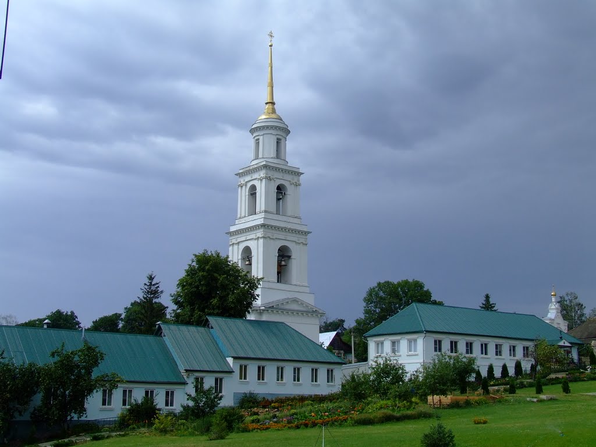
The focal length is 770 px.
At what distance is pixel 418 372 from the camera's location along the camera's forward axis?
52000mm

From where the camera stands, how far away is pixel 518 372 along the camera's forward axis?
68.2 meters

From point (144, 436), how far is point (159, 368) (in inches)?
474

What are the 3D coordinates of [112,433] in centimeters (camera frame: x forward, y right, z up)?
(4038, -977, -1108)

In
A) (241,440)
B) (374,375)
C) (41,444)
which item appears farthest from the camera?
(374,375)

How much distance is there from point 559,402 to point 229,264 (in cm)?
3521

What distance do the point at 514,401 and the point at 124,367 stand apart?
2392cm

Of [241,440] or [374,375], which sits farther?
[374,375]

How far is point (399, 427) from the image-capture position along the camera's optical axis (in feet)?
115

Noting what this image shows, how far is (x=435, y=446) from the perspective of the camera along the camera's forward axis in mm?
24688

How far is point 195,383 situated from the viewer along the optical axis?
4709 centimetres

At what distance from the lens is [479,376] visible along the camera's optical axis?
6116cm

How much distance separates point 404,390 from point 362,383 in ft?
9.03

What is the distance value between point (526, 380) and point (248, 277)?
1038 inches

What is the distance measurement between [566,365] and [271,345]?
2780 cm

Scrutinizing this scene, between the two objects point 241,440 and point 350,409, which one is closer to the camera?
point 241,440

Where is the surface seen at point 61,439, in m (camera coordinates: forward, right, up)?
(39.94, -12.30, -11.27)

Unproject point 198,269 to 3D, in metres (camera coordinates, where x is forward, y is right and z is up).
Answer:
(68.81, -8.91, -4.15)

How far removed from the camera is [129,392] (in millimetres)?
47281

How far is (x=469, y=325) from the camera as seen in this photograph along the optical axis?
231 feet

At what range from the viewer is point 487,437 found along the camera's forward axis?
28.4 meters

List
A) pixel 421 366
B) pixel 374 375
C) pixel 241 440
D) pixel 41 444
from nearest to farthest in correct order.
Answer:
pixel 241 440
pixel 41 444
pixel 374 375
pixel 421 366
